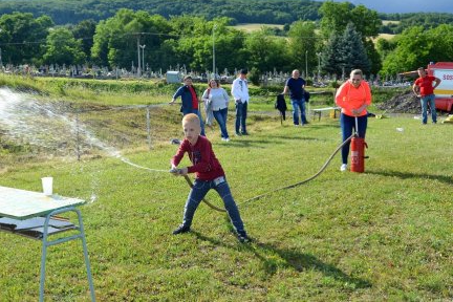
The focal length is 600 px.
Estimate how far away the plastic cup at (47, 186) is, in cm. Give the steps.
Endpoints: (47, 176), (47, 195)
Physical span ~ 18.0 cm
Apparent span = 195 - 176 = 19 px
Depth = focal length * physical span / apparent span = 600 * 18.0 / 19 = 568.4 cm
